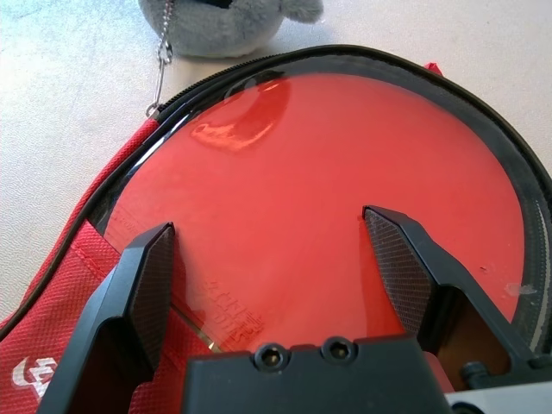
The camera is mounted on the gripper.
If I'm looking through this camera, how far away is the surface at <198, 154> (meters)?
0.150m
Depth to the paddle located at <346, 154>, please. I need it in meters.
0.157m
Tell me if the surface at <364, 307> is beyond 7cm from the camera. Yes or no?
Yes
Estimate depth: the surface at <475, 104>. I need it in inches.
6.7in
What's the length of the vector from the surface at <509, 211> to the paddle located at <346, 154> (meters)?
0.074m
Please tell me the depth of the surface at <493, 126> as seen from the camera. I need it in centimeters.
16.6cm
